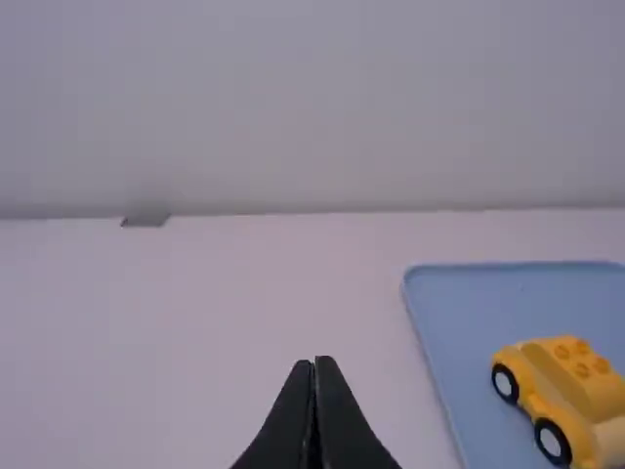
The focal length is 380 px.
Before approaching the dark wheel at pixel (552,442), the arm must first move 16 cm right and 16 cm down.
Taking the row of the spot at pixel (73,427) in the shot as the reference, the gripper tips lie above it.
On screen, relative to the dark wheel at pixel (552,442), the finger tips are higher.
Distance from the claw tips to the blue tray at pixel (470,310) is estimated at 34 cm.
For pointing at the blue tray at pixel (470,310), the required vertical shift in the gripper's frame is down.
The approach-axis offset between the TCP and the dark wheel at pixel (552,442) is 10 cm.
